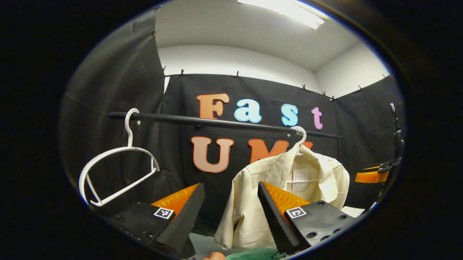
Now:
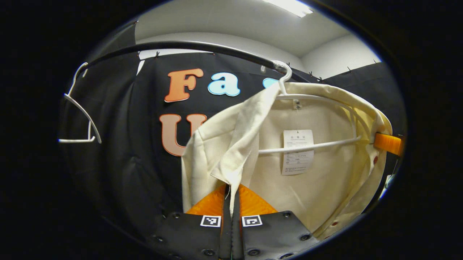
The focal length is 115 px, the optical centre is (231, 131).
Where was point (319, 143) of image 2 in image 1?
[311, 178]
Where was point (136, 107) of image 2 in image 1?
[167, 126]
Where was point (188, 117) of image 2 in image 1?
[217, 141]
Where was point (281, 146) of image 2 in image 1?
[292, 180]
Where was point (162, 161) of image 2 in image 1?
[191, 174]
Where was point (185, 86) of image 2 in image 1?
[214, 112]
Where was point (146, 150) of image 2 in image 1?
[176, 165]
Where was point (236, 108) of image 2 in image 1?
[271, 160]
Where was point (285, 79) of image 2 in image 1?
[301, 142]
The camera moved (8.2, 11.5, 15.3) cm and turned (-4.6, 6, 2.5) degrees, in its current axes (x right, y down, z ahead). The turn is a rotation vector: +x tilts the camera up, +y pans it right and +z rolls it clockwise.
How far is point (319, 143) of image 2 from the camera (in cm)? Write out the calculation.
Match in image 1: (311, 178)
Lens distortion: too large to triangulate
Estimated depth ~ 17.0 cm
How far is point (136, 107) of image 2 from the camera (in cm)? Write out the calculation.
Match in image 1: (167, 126)
Lens distortion: too large to triangulate
Estimated depth ~ 60.2 cm
